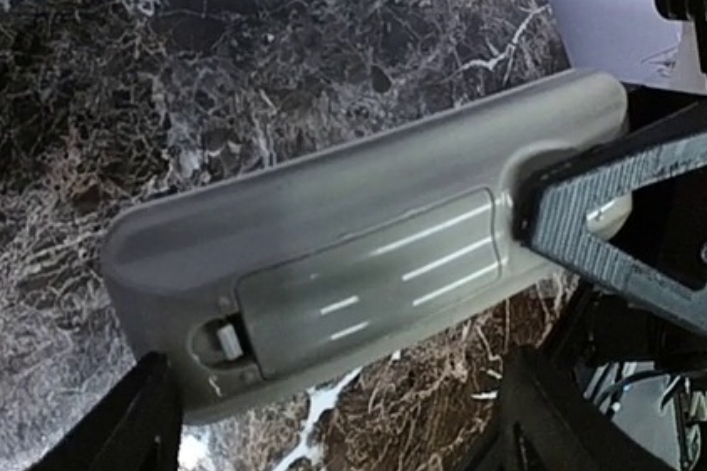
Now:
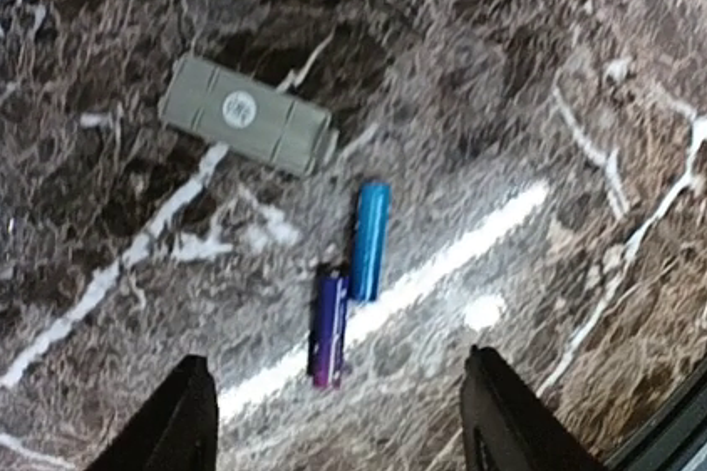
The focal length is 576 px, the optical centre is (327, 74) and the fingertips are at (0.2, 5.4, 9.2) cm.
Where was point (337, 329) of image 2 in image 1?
out of view
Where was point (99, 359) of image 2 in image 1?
out of view
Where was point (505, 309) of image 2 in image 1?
out of view
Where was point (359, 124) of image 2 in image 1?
out of view
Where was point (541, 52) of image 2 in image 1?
[119, 338]
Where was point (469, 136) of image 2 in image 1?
[29, 422]
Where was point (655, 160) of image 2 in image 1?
[260, 437]
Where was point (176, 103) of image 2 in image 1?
out of view
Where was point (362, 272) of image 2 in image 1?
out of view
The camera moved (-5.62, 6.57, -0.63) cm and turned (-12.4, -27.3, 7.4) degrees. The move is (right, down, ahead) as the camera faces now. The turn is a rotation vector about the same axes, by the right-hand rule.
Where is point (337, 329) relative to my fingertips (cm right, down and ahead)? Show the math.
Match in image 1: out of view, so can't triangulate
Depth by eye ≈ 18.6 cm
Right of the camera ≈ 0.3 cm
Down from the camera ≈ 8.8 cm
From the fingertips = (right, down, depth) - fingertips = (0.3, 8.8, 18.6) - (0.2, 5.4, 9.2) = (0.1, 3.4, 9.4) cm
Would the fingertips close on that exact spot? no
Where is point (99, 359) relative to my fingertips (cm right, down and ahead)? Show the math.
Match in image 1: out of view, so can't triangulate
Depth by eye ≈ 17.2 cm
Right of the camera ≈ -7.9 cm
Down from the camera ≈ 9.9 cm
From the fingertips = (right, down, depth) - fingertips = (-7.9, 9.9, 17.2) - (0.2, 5.4, 9.2) = (-8.1, 4.5, 8.0) cm
Would the fingertips close on that exact spot? no
